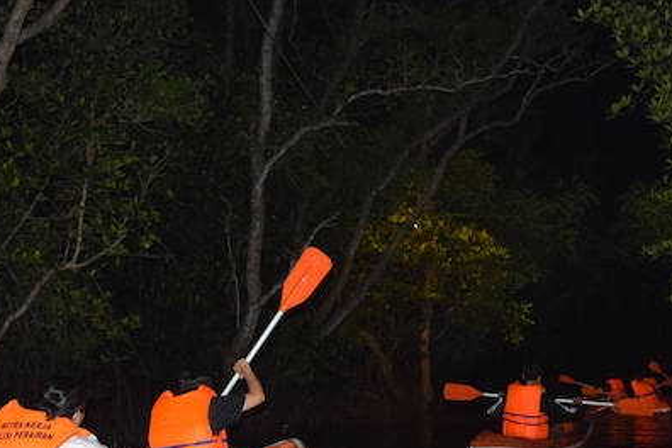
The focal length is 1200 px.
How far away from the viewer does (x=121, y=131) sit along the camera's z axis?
12.3 metres

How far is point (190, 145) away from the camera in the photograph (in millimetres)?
16650

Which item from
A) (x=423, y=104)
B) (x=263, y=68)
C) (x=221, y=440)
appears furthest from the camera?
(x=423, y=104)

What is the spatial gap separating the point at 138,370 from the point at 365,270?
542 cm

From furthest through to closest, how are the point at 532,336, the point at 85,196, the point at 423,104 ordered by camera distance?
the point at 532,336 → the point at 423,104 → the point at 85,196

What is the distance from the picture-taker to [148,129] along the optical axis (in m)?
12.3

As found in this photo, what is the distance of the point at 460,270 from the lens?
66.7 ft

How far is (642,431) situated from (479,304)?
14.7 feet

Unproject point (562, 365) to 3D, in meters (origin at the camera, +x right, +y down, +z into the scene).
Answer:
(5.92, 3.70, 31.06)

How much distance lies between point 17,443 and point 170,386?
31.5ft

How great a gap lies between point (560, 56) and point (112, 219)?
10.3 meters

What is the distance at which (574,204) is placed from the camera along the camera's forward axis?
22.7m

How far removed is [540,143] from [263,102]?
19.7m

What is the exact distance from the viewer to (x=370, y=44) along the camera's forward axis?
68.0ft

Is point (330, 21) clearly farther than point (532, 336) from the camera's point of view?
No

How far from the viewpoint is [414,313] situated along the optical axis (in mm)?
21461

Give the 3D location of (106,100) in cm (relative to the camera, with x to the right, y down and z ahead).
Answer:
(-229, -122, 1204)

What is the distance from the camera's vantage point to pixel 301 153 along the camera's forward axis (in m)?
17.2

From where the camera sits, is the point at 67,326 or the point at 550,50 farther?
the point at 550,50

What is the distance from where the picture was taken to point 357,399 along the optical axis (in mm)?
19404

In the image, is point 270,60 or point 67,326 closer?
point 67,326

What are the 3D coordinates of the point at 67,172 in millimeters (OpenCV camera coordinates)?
(-2604, -499, 11715)

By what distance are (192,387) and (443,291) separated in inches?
517
